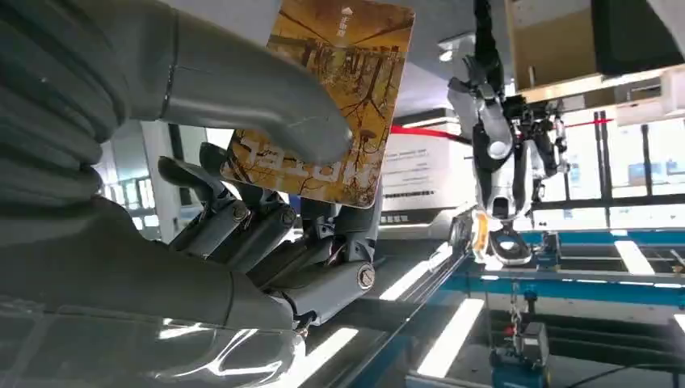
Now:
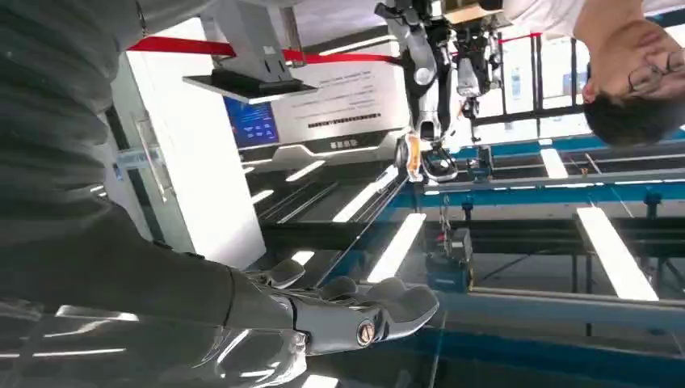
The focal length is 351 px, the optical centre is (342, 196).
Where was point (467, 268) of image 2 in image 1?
[543, 374]
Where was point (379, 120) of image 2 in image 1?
[431, 198]
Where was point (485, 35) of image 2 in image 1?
[550, 118]
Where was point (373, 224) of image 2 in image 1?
[425, 306]
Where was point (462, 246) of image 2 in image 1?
[537, 344]
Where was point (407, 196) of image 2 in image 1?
[461, 279]
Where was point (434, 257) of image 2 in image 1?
[500, 354]
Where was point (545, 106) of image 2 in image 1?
[613, 195]
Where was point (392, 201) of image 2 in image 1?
[445, 283]
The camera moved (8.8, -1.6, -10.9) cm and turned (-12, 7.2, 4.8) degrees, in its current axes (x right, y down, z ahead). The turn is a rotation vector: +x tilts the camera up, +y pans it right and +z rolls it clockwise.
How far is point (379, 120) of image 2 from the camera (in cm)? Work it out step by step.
Same point in image 1: (431, 198)
Lens distortion: small
Without the rotation = (431, 198) rotated by (12, -7.2, -4.8) degrees = (383, 119)
Parallax in x = 383 - 379 = 4 px, too small to triangulate
Estimated depth ≈ 632.6 cm
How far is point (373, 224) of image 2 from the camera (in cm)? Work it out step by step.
Same point in image 1: (425, 306)
Lens distortion: small
Without the rotation = (425, 306) rotated by (12, -7.2, -4.8) degrees = (382, 223)
Parallax in x = 382 - 373 = 9 px, too small to triangulate
Estimated depth ≈ 397.1 cm
